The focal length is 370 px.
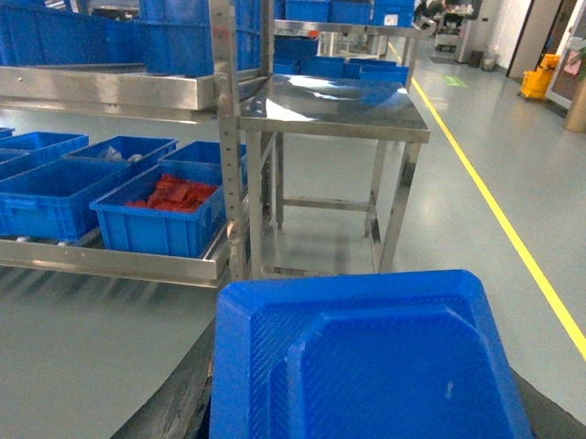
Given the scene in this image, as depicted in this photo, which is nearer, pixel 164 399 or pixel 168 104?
pixel 164 399

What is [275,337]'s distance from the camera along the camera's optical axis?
0.068 m

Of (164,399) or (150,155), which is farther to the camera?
(150,155)

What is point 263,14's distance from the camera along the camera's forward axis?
142.8cm

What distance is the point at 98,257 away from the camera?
1.192 m

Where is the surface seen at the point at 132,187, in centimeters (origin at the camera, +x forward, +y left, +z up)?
(133.6, 61.5, 15.2)

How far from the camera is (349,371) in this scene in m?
0.062

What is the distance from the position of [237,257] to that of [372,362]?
1.264 metres

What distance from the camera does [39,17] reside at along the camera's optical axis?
1004 mm

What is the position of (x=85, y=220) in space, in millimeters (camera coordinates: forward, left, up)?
(1244, 731, 27)

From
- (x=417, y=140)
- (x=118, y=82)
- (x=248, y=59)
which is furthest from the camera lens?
(x=248, y=59)

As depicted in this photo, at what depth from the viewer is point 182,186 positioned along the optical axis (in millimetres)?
1489

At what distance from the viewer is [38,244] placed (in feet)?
3.909

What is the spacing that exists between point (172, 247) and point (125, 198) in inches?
11.77

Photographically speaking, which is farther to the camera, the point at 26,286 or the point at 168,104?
the point at 26,286

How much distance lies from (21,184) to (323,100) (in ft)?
3.589

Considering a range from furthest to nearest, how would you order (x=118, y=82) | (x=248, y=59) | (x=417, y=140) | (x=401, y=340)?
(x=248, y=59), (x=417, y=140), (x=118, y=82), (x=401, y=340)

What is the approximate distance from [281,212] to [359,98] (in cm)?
78.5

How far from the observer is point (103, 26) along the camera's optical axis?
4.282 ft

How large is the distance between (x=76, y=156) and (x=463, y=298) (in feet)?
6.022

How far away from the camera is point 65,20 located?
1.098m

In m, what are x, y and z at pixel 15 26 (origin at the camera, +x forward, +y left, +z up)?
(0.937, 0.728, 0.513)

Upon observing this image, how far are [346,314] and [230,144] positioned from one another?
3.469 feet
